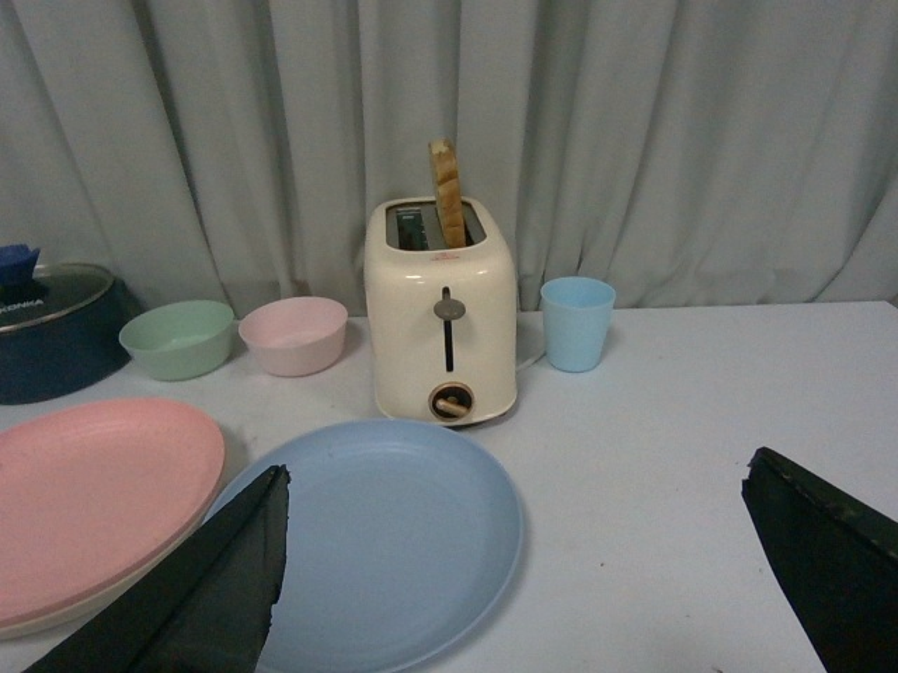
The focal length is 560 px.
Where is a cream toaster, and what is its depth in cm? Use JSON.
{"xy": [441, 300], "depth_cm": 44.4}
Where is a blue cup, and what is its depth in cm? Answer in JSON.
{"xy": [568, 316], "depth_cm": 56.0}
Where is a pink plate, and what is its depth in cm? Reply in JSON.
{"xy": [107, 483], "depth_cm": 46.5}
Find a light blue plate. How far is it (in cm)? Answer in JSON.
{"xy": [407, 525], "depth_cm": 42.0}
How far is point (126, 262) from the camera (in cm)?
65.4
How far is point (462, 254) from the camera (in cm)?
45.9
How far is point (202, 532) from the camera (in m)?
0.080
